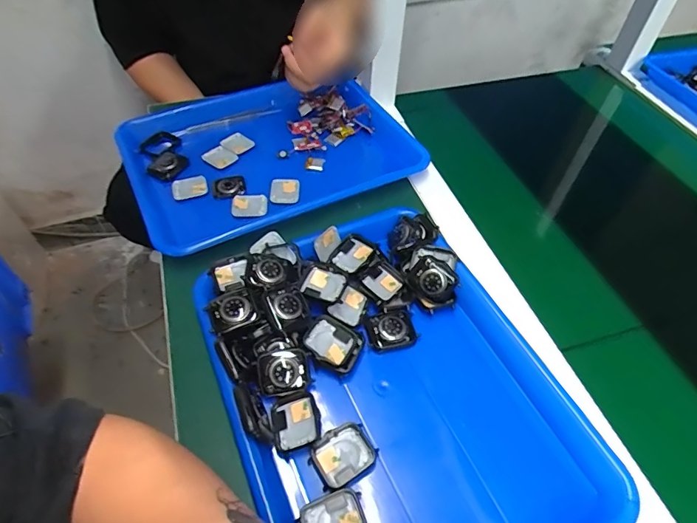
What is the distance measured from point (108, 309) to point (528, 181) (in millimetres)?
1125

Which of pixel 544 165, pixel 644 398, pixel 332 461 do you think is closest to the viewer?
pixel 332 461

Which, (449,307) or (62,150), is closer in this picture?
(449,307)

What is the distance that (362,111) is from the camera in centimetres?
59.6

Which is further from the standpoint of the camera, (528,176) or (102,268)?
(102,268)

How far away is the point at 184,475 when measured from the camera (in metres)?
0.275

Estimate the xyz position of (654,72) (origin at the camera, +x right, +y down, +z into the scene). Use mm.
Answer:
(482, -299, 696)

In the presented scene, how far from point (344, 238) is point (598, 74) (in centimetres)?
58.6

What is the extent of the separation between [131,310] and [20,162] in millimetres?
486

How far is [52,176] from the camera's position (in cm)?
122.3

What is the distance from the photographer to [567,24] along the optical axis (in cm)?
130.4

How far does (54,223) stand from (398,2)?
123.0cm

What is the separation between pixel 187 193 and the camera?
511mm

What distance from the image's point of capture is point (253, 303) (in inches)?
15.17

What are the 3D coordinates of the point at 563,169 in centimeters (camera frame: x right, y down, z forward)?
(41.9, -17.9, 85.9)

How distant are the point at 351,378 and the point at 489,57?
1.308m

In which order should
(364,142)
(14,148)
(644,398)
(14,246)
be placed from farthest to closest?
(14,246) > (14,148) > (364,142) > (644,398)

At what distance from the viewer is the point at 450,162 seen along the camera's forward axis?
28.13 inches

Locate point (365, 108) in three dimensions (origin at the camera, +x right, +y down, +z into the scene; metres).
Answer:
(0.022, -0.207, 0.597)

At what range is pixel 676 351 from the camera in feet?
3.323

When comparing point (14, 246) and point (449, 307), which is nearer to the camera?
point (449, 307)

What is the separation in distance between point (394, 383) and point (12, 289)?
699mm

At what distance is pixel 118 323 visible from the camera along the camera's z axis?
1206 mm
